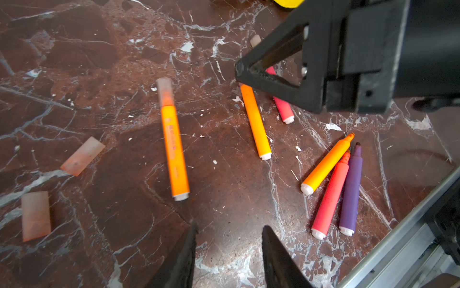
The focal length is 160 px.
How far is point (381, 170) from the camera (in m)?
0.246
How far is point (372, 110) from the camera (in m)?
0.083
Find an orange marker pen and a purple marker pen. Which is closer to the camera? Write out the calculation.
Orange marker pen: at (173, 143), depth ≈ 17.5 cm
Purple marker pen: at (348, 215), depth ≈ 20.0 cm
Depths: 17.5 < 20.0
Closer to the camera: orange marker pen
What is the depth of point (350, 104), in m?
0.097
